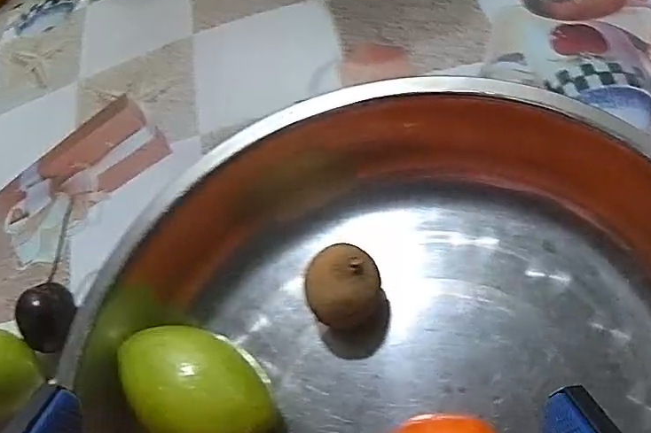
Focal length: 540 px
When it comes to actual width, the wider of the green fruit at <194, 390> and the kiwi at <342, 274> is the green fruit.
Measured against the steel bowl at <544, 246>, the kiwi falls to the left in the image.
Looking at the image, the green fruit at <194, 390> is positioned relative to the steel bowl at <544, 246> in this vertical direction: down.
